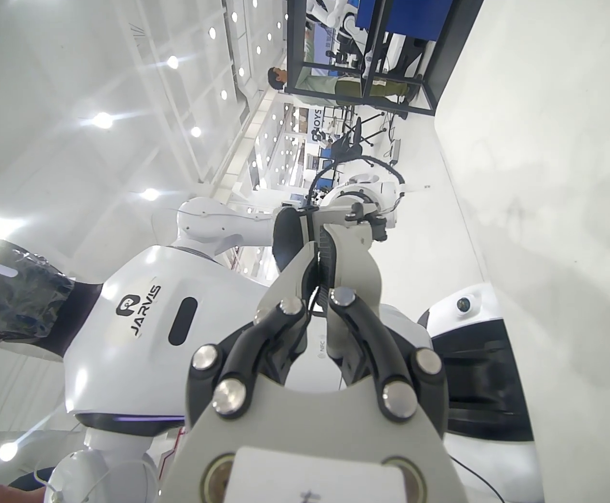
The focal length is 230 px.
### Which of the spot at pixel (131, 279) and the spot at pixel (293, 123) is the camera farther from?
the spot at pixel (293, 123)

### Between the spot at pixel (131, 279) and the spot at pixel (470, 215), how far is it?
52.2cm

### From this vantage point, how far off is the spot at pixel (508, 175)?
26.4cm

